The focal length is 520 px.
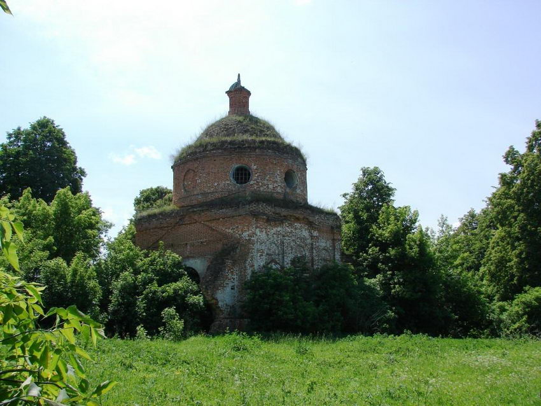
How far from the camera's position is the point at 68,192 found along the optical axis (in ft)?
65.5

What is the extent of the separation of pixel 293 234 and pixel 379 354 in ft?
20.6

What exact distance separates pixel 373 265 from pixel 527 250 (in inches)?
283

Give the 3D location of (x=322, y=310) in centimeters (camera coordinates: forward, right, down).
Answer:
(1652, 166, 342)

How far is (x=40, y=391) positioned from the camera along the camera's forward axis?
2.23m

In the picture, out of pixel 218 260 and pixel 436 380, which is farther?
pixel 218 260

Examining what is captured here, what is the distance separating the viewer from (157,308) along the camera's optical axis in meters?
16.0

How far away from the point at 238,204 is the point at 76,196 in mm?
8119

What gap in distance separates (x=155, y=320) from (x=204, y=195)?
5510mm

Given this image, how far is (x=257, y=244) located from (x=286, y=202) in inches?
87.3

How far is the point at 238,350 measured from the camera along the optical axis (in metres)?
12.9

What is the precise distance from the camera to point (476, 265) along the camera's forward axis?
32.8 metres

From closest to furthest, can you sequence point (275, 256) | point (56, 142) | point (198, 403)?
1. point (198, 403)
2. point (275, 256)
3. point (56, 142)

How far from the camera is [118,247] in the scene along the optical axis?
18.3m

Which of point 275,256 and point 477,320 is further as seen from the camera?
point 477,320

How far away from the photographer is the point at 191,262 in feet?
59.8

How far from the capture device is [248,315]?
632 inches

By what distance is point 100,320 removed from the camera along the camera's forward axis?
603 inches

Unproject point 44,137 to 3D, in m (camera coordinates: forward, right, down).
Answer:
(26.41, -11.55, -3.36)

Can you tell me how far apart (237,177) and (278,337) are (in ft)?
23.7

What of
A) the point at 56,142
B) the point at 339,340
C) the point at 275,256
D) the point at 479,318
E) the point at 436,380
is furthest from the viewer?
the point at 56,142

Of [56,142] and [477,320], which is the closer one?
[477,320]

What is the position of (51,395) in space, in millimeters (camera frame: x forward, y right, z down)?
(2441, -1032, 908)
